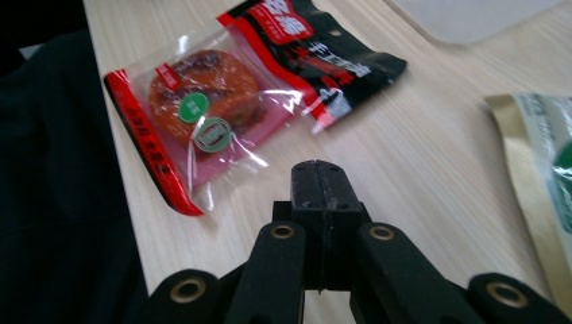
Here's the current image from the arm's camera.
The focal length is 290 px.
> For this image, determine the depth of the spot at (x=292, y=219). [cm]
approx. 7.8 cm
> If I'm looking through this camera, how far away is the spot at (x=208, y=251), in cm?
approx. 13.8 cm
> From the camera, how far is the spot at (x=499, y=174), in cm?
approx. 13.7 cm
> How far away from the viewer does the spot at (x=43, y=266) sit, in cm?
approx. 19.0 cm
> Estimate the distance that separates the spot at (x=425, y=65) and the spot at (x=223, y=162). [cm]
approx. 13.2 cm
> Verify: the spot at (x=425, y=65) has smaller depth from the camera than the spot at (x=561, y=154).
no
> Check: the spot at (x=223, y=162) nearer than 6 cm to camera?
no
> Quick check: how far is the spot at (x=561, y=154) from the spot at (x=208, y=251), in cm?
approx. 15.9 cm
